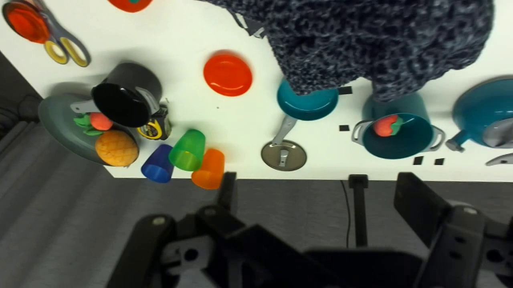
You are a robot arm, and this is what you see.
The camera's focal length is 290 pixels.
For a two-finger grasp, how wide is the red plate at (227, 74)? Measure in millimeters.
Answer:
94 millimeters
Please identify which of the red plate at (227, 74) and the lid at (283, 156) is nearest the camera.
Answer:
The red plate
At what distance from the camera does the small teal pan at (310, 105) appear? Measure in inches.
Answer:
23.0 inches
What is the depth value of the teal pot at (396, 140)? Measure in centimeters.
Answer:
55.5 centimeters
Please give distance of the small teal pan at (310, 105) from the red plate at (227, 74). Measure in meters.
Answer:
0.175 meters
